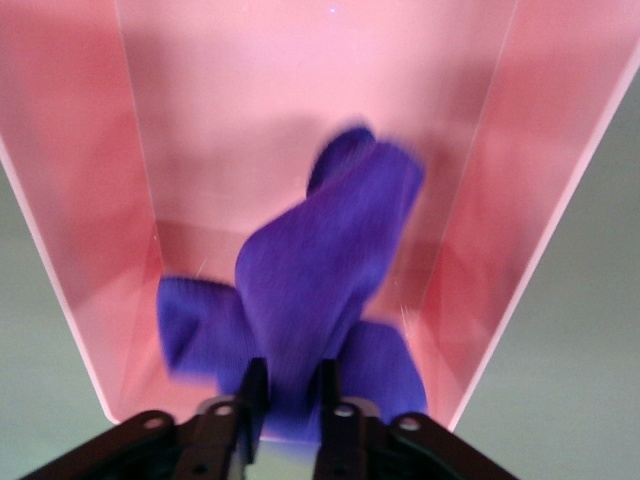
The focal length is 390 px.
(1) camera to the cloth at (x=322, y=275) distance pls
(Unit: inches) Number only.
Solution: 6.3
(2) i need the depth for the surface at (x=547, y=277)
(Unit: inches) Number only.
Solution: 12.4
